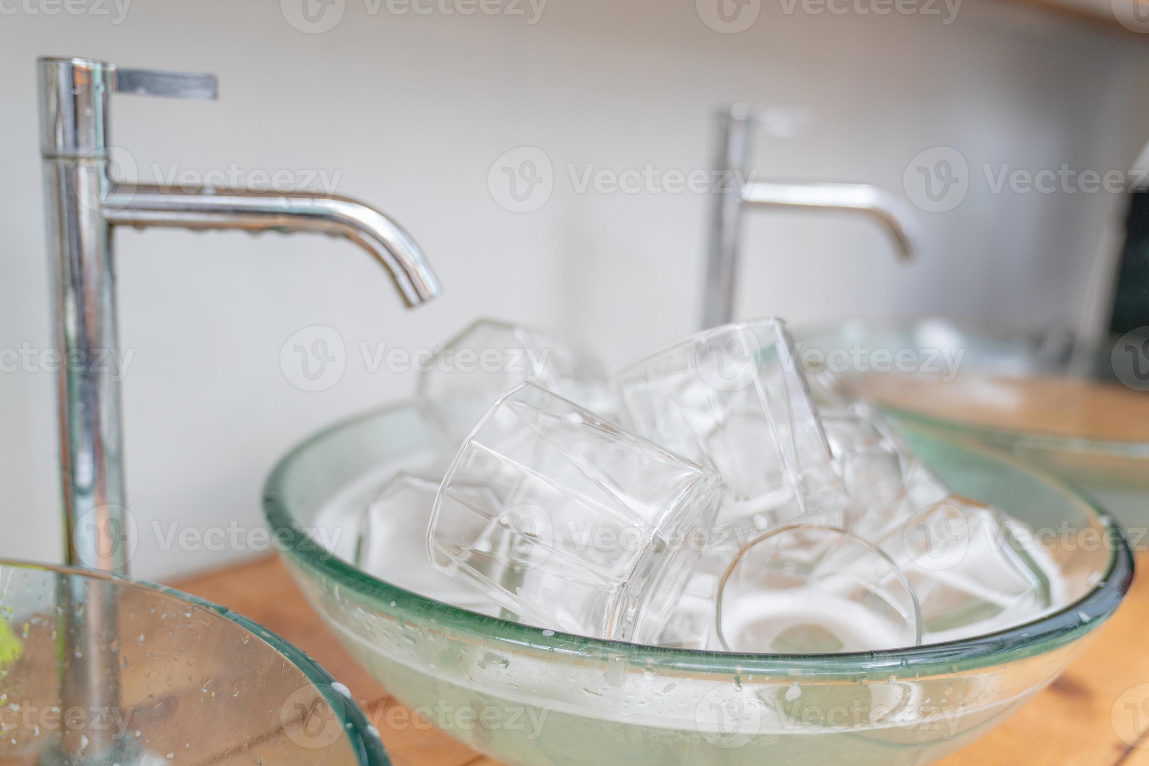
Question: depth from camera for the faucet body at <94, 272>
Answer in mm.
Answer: approx. 601 mm

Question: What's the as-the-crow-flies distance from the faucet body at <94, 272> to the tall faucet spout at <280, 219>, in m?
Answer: approx. 0.081 m

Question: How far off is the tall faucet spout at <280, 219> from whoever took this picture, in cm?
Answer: approx. 60.0 cm

